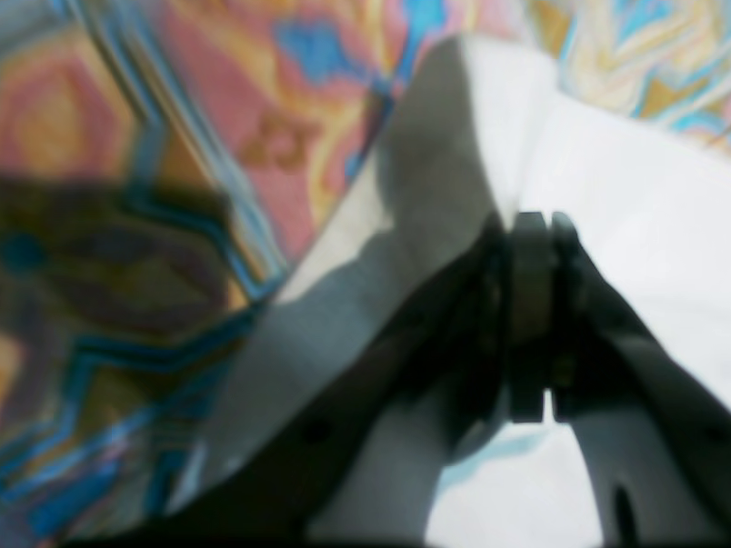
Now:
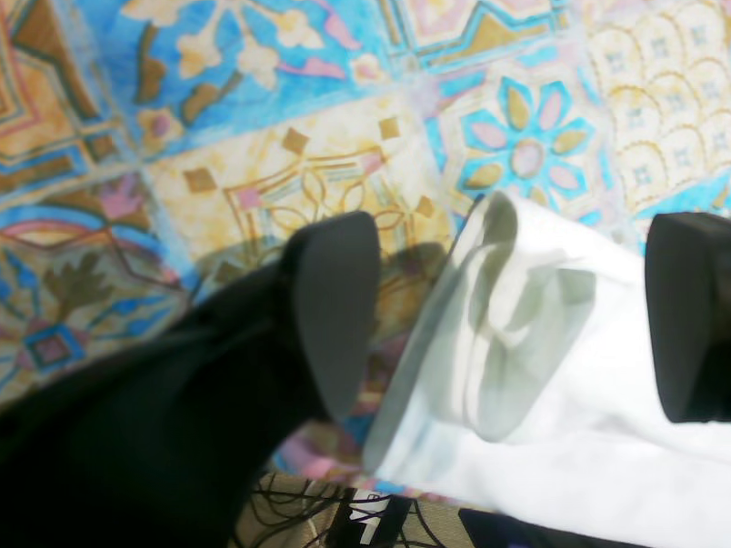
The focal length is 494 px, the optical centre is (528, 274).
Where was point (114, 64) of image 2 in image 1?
out of view
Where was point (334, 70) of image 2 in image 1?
out of view
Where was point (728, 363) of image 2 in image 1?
on the gripper
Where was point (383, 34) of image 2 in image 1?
out of view
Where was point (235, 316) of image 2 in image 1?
on the gripper
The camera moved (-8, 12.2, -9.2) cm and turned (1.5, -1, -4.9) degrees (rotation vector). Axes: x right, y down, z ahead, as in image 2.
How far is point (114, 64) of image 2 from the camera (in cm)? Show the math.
In image 1: out of view, so can't triangulate
Depth ≈ 15.5 cm
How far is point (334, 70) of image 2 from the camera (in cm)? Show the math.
In image 1: out of view, so can't triangulate
Depth ≈ 18.3 cm
